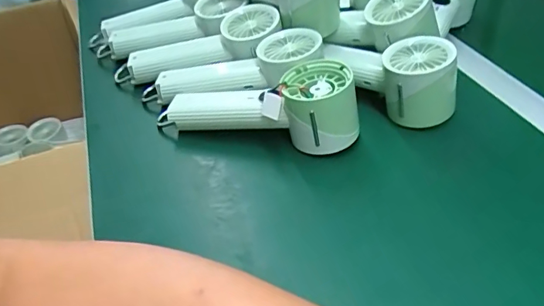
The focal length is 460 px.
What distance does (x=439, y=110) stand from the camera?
413 mm

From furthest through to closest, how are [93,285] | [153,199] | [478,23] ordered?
[478,23] > [153,199] > [93,285]

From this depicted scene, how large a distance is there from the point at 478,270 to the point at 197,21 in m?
0.384

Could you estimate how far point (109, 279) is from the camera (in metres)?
0.235

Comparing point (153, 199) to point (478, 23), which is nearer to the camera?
point (153, 199)

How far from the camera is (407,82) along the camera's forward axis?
39.7cm

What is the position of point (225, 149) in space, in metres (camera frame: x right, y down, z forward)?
(-0.043, -0.003, 0.422)

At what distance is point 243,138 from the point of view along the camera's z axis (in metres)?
0.426

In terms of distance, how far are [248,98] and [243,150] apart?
0.048m

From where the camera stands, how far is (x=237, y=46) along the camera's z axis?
465mm

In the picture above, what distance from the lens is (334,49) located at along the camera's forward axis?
0.485 m

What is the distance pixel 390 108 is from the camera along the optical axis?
0.424 m

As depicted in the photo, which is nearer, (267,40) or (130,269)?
(130,269)

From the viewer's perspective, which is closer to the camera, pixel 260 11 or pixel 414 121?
pixel 414 121

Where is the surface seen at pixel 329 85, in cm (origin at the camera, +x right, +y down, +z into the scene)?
(5.0, -5.9, 39.9)

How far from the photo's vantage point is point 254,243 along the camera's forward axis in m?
0.345

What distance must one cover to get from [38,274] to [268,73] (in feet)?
0.862

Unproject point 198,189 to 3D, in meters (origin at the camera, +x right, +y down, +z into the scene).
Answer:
(-0.064, 0.032, 0.400)

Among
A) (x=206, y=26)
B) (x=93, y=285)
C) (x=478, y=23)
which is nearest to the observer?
(x=93, y=285)

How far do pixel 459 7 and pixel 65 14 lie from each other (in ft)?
1.954

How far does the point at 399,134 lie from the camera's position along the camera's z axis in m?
0.432

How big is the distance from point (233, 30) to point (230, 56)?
2.7cm

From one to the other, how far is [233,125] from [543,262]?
0.888 ft
